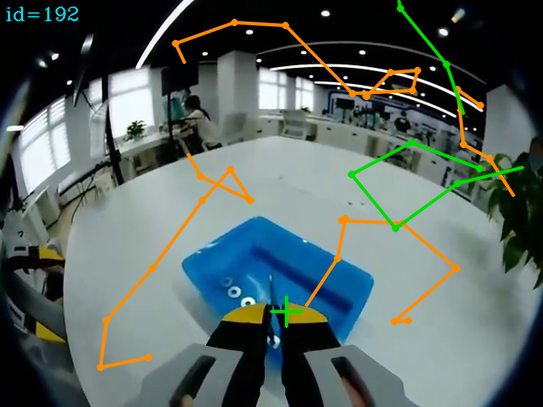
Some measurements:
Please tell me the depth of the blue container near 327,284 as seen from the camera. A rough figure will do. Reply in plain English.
About 0.2 m from the camera.
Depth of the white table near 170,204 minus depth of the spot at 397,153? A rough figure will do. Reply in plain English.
That's about -2.8 m.
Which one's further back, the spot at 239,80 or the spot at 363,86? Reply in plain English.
That's the spot at 363,86.
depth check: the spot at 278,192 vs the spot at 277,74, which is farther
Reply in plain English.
That's the spot at 277,74.
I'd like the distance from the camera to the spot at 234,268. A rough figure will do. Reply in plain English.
That's 0.2 m.
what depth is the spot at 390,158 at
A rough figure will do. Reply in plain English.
Its depth is about 3.4 m.
